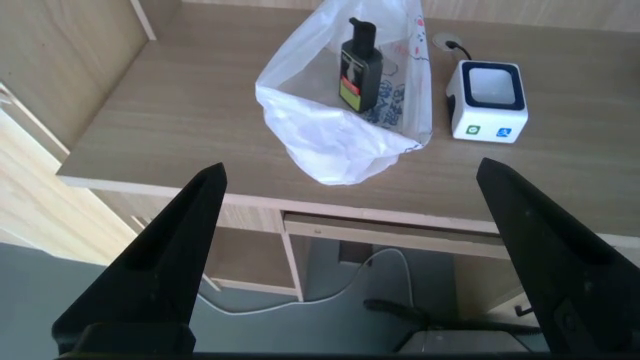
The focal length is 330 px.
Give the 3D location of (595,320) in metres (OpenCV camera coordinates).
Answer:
(0.062, 0.030, 0.075)

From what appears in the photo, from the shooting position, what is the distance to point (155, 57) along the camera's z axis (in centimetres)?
61.4

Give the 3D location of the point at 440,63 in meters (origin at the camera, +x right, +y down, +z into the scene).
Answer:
(0.224, -0.230, 0.613)

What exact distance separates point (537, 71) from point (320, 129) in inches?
19.13

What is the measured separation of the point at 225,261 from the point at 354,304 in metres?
0.43

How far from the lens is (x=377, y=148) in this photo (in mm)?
404

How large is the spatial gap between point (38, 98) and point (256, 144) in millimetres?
311

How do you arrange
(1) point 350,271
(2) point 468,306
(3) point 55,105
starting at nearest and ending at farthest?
(3) point 55,105, (2) point 468,306, (1) point 350,271

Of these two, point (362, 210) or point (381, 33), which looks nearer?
point (362, 210)

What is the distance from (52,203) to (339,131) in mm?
642

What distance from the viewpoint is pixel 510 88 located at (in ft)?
1.59

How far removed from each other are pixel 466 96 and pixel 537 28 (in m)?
0.38

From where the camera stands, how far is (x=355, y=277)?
1103 mm

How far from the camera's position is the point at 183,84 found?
0.57 m

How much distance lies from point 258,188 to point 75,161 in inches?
11.03

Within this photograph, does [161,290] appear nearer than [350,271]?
Yes

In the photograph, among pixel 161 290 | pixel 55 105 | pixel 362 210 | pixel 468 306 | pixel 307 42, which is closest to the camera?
pixel 161 290

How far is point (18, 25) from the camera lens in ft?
1.38

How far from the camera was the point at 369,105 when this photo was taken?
0.53m

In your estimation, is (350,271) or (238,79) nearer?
(238,79)

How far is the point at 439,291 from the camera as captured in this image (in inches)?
42.47

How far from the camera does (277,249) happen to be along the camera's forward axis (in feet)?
3.40

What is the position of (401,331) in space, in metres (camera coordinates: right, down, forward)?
(0.249, 0.449, 1.014)
